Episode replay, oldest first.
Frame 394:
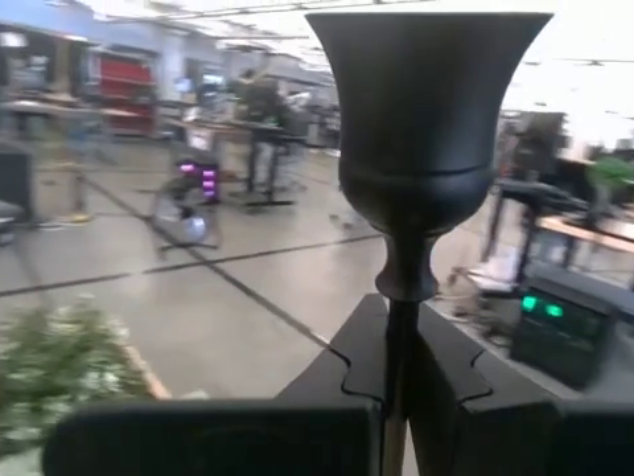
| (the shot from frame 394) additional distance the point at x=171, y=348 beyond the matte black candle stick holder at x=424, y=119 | 7.2 ft. |
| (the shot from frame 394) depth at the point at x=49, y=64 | 15.2 ft. |
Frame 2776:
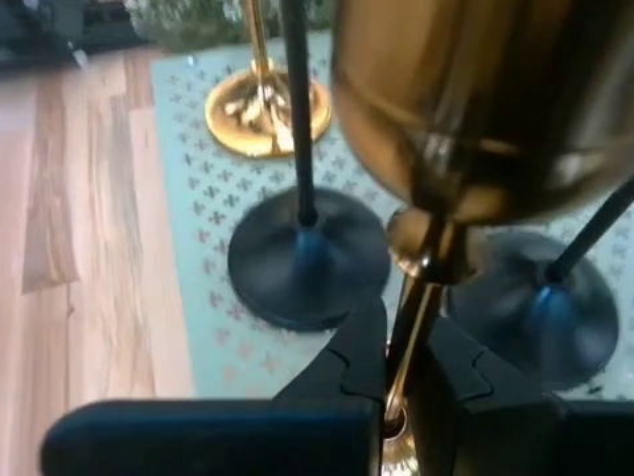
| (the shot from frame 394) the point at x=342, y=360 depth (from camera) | 0.2 ft. |
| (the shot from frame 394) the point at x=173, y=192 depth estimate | 11.9 ft. |
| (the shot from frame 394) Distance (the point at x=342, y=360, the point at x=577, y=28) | 12.4 ft. |
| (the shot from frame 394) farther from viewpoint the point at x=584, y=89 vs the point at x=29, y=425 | The point at x=584, y=89. |
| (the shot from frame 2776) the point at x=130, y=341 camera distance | 1.0 ft. |
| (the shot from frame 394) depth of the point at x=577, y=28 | 9.7 ft. |
